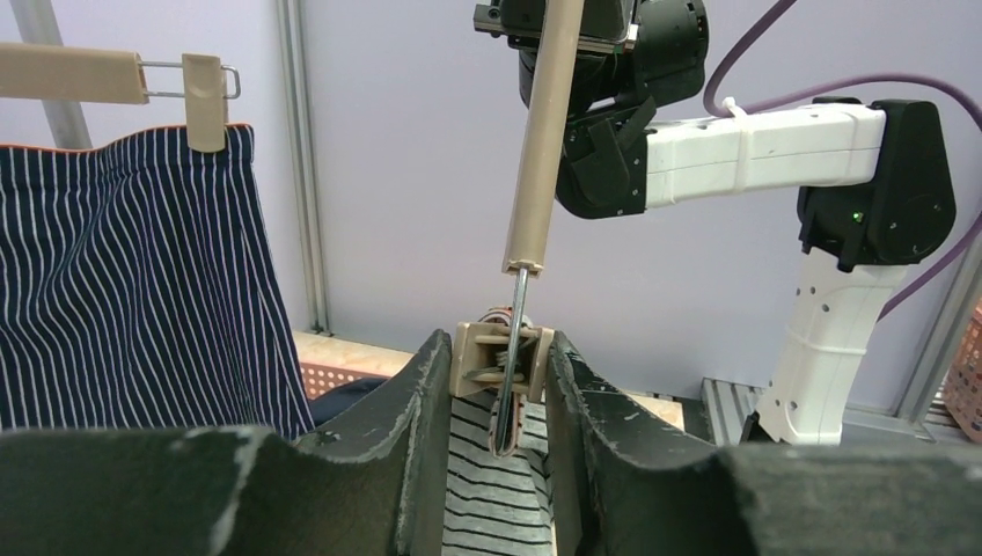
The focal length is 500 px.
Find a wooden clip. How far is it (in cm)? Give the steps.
Location: (206, 104)
Edges: (202, 54), (209, 151)
Size in pixels = sqrt((209 - 202)^2 + (151 - 54)^2) = 97 px
Physical size ≈ 6.3 cm
Depth = focal length * physical size / size in pixels = 500 * 6.3 / 97 = 32.5 cm
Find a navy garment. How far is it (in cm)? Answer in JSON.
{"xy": [148, 342], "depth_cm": 35.5}
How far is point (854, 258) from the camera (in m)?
0.389
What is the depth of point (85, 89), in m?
0.299
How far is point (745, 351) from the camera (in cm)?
81.6
